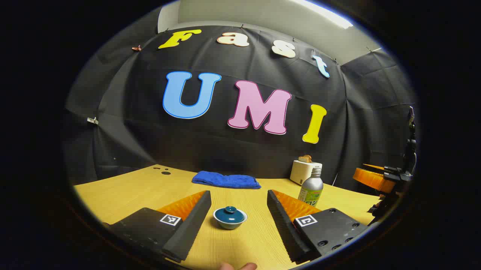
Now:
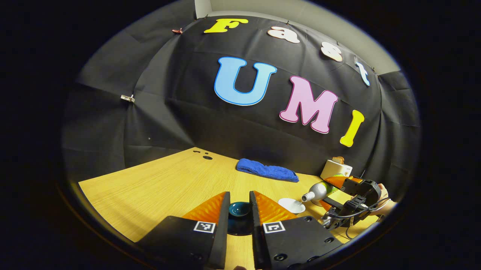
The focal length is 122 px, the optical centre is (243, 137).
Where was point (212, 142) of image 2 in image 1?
[170, 158]
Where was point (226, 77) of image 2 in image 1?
[172, 92]
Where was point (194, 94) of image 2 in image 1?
[147, 112]
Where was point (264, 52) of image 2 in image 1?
[210, 61]
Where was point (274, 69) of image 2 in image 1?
[218, 77]
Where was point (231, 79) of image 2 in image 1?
[177, 94]
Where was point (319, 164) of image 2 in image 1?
[286, 166]
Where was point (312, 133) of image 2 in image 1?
[268, 136]
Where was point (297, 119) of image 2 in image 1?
[247, 125]
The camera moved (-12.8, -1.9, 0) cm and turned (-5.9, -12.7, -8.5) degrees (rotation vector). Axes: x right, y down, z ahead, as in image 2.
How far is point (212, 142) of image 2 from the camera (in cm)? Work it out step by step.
Match in image 1: (170, 158)
Lens distortion: too large to triangulate
Estimated depth ≈ 76.5 cm
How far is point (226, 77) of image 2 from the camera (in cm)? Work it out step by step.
Match in image 1: (172, 92)
Lens distortion: too large to triangulate
Estimated depth ≈ 62.2 cm
